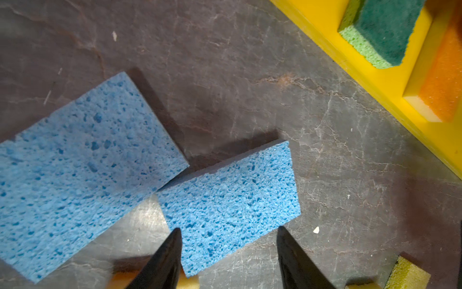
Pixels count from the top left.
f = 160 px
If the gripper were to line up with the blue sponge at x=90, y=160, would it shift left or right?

left

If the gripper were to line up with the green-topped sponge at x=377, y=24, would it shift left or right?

right

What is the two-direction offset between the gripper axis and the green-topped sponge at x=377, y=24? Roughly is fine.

right: 14 centimeters, then up: 11 centimeters

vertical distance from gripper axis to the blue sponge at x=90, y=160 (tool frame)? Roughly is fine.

up: 3 centimeters

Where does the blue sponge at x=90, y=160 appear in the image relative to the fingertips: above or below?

above

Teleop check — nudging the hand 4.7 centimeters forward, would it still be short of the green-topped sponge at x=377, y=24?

yes

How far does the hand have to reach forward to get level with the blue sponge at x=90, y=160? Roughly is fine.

about 3 centimeters

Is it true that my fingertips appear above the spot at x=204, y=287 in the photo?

yes

